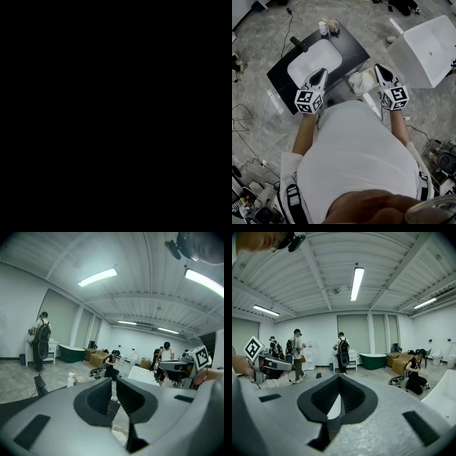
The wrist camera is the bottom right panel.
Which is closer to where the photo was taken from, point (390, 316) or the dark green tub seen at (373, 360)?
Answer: The nearer one is the dark green tub seen at (373, 360).
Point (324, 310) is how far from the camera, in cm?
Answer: Maybe 293.9cm.
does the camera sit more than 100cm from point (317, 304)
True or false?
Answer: true
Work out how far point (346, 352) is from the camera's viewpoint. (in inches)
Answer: Its depth is about 90.3in.
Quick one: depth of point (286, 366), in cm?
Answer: Point (286, 366) sits about 17.8cm away.
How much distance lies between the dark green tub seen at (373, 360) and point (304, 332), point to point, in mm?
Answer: Looks like 3609mm.
